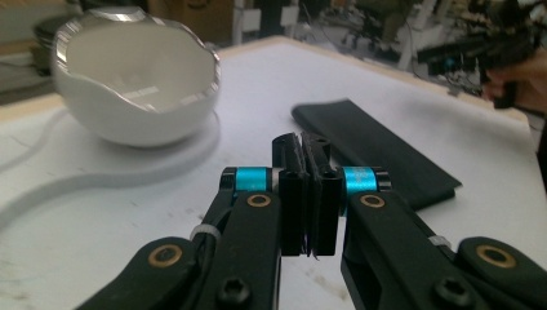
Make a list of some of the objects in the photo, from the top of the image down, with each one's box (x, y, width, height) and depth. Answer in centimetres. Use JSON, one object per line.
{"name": "white bowl", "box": [52, 8, 167, 139], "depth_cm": 29.2}
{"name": "black folded cloth", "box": [292, 99, 170, 112], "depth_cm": 31.9}

